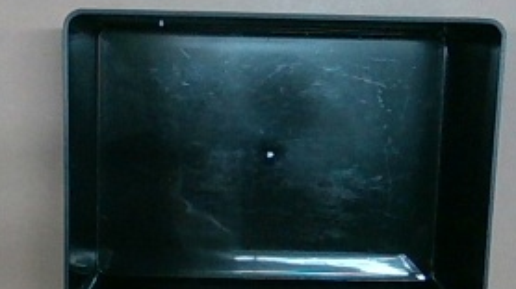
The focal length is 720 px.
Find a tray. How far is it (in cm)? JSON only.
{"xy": [277, 173], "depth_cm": 63.6}
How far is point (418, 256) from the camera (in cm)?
64.4
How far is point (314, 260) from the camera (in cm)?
64.6
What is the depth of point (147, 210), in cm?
64.2
